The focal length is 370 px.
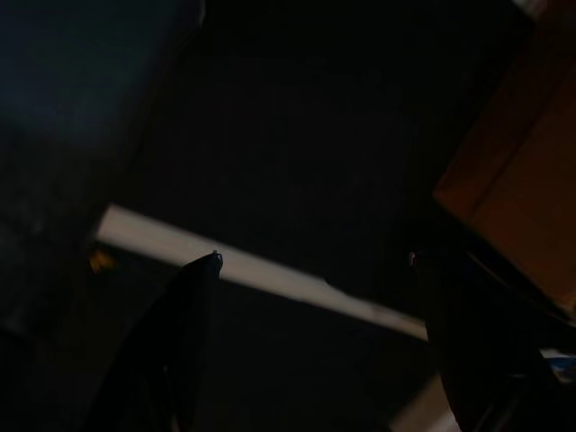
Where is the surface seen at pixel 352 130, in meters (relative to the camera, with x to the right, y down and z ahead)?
(0.086, -0.109, 0.492)

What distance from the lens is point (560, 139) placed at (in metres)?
0.430

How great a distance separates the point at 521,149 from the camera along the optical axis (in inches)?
18.88

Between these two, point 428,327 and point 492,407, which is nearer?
point 492,407

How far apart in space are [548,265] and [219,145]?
1.331ft

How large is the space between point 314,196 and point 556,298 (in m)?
0.299

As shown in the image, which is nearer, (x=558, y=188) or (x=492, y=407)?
(x=492, y=407)

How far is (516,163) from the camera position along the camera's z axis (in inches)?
18.96

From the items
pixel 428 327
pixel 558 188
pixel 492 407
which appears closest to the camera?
pixel 492 407

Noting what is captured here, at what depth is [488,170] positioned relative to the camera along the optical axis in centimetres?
51.5

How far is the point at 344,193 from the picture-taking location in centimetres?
52.7

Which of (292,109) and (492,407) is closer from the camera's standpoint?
(492,407)

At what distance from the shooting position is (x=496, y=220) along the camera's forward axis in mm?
482

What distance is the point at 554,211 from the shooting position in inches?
15.92

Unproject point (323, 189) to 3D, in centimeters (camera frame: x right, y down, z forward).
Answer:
(5.0, -3.1, 51.6)

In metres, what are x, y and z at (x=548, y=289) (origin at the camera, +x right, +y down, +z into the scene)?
(0.273, 0.082, 0.382)

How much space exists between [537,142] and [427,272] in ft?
1.506

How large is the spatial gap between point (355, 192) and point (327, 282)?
0.525 feet

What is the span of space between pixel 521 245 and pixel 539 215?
39 millimetres

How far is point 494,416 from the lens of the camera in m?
0.070

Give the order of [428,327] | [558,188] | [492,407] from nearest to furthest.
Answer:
[492,407] < [428,327] < [558,188]

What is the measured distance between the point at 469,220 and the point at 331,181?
20.9 cm

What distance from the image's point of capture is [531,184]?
44.6 centimetres
